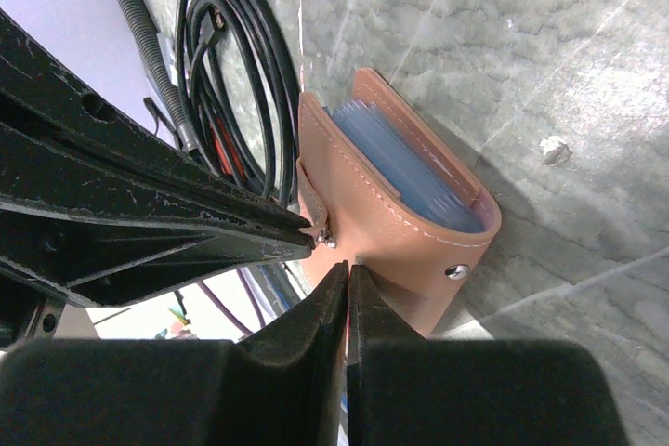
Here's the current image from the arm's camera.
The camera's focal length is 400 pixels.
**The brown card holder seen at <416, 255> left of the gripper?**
nope

